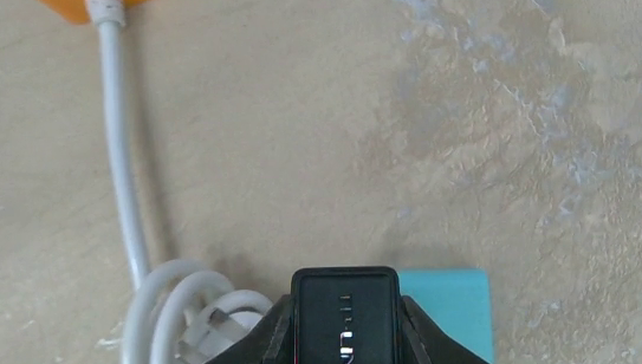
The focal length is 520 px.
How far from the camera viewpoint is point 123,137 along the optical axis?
0.21 m

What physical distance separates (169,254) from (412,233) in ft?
0.32

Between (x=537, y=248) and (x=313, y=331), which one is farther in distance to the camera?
(x=537, y=248)

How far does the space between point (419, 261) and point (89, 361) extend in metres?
0.14

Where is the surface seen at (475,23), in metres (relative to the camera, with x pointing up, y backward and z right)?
(0.063, -0.206, 0.062)

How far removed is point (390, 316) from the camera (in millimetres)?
115

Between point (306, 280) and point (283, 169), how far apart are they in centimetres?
9.4

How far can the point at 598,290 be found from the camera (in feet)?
0.61

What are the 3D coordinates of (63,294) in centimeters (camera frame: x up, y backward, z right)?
(-4.7, -21.6, -10.7)

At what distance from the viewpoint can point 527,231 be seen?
19.2 centimetres

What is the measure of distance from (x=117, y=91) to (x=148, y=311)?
0.09m

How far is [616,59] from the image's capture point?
0.20m

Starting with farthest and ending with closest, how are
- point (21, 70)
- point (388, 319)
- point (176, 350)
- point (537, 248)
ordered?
point (21, 70), point (537, 248), point (176, 350), point (388, 319)

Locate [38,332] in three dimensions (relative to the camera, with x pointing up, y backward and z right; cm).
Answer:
(-6.3, -21.6, -11.7)

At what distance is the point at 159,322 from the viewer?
0.17 m

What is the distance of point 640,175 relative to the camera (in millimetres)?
189

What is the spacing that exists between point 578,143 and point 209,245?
151 millimetres

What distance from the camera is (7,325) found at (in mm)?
218

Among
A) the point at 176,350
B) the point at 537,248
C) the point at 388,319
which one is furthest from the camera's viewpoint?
the point at 537,248

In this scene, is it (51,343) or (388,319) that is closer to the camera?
(388,319)

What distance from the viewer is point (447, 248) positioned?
0.20m

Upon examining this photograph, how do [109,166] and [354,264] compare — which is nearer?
[354,264]

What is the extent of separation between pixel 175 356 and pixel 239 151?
0.08 metres
